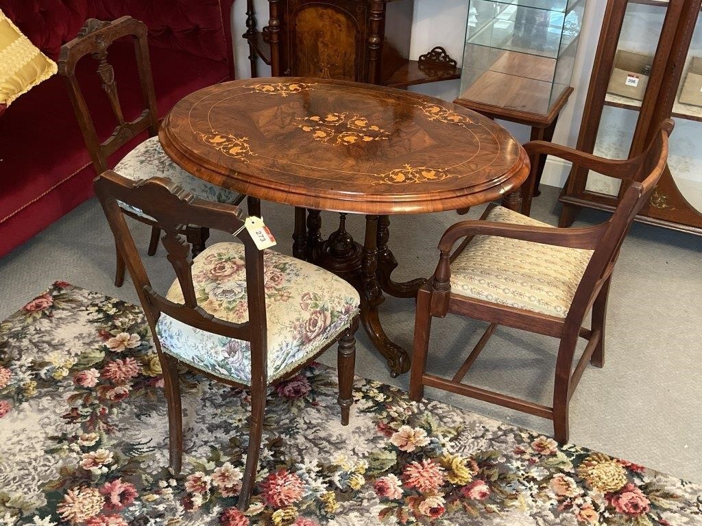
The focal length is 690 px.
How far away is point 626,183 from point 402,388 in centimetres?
130

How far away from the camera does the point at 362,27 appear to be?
288 cm

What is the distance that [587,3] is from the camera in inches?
111

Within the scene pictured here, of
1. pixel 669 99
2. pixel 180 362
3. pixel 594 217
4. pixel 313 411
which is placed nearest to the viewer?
pixel 180 362

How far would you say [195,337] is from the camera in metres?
1.65

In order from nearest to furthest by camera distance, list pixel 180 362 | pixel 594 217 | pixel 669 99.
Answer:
1. pixel 180 362
2. pixel 669 99
3. pixel 594 217

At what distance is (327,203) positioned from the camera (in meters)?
1.65

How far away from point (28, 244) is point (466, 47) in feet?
6.33

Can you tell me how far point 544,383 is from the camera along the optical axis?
2229mm

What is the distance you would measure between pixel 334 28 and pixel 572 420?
6.14ft

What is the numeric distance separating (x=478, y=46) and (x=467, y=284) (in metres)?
1.25

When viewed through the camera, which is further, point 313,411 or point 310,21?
point 310,21

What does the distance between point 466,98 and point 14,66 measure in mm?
1788

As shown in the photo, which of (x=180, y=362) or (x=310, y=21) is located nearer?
(x=180, y=362)

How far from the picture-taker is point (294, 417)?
205cm

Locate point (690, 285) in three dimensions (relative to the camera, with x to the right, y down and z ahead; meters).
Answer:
(1.33, 0.09, 2.69)

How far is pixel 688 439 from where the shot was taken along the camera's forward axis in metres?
2.03

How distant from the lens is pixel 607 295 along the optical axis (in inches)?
84.0

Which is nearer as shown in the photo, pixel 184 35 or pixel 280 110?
pixel 280 110

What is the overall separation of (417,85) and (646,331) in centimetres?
154

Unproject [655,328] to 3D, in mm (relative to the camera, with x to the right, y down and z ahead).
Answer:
(1090, 235, 2463)

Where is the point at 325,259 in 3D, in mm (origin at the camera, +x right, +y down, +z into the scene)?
(-86, -13, 2359)

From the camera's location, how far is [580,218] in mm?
3117
